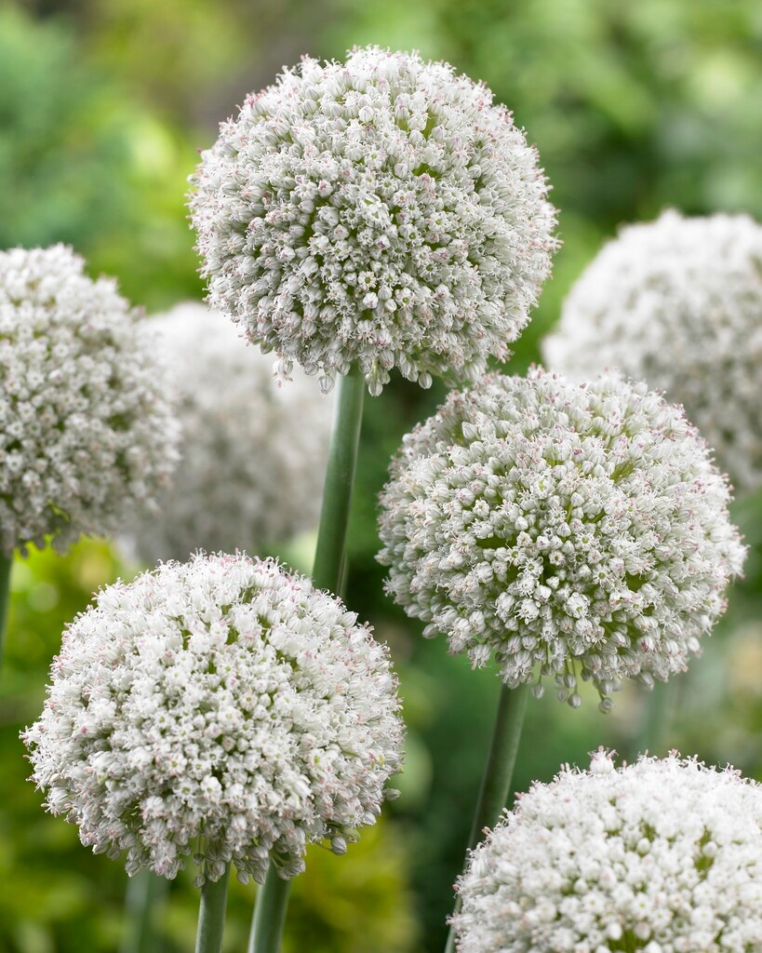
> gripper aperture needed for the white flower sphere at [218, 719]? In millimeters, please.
about 95 mm
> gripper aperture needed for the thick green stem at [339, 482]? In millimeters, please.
about 8 mm
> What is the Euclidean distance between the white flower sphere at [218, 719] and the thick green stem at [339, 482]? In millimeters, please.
about 89 mm
